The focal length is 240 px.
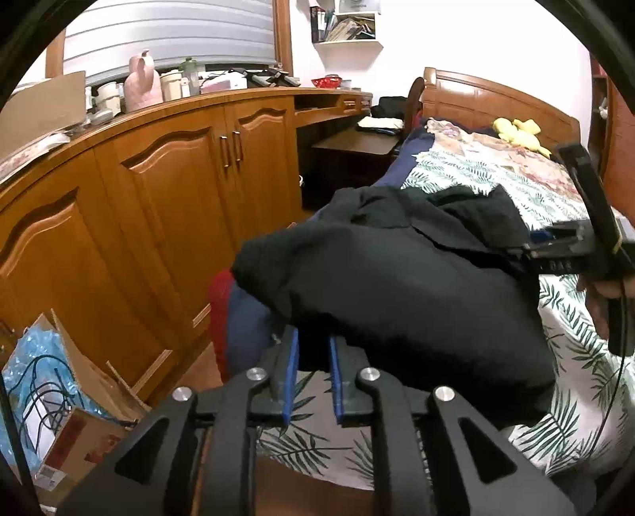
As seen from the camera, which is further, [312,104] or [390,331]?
[312,104]

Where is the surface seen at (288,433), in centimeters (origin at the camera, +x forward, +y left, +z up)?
(17.6, 2.3, -14.8)

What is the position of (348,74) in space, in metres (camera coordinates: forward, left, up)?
(1.629, -0.284, 1.648)

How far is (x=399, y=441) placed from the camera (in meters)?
0.047

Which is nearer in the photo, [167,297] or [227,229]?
[167,297]

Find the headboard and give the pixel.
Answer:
[495,99]

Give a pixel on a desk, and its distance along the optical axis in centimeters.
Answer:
[357, 142], 121.5 centimeters

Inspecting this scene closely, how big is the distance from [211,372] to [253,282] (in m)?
0.733

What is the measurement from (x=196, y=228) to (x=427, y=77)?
195.0cm

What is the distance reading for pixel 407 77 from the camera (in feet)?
4.750

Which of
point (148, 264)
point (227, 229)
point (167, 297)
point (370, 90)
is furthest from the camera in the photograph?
point (370, 90)

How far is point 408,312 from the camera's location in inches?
4.13

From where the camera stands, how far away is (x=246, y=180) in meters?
0.752

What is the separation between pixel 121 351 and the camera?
45.9 centimetres

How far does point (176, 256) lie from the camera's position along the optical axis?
1.938ft

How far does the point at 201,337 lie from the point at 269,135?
2.438ft

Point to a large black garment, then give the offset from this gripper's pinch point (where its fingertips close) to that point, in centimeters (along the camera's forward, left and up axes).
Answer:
(405, 285), offset (-2.1, -4.2, 2.5)

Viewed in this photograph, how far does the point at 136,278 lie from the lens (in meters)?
0.483

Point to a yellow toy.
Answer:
(519, 133)

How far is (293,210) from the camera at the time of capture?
3.526ft

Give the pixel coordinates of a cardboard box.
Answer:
[68, 397]

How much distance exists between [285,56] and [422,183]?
1.487 m
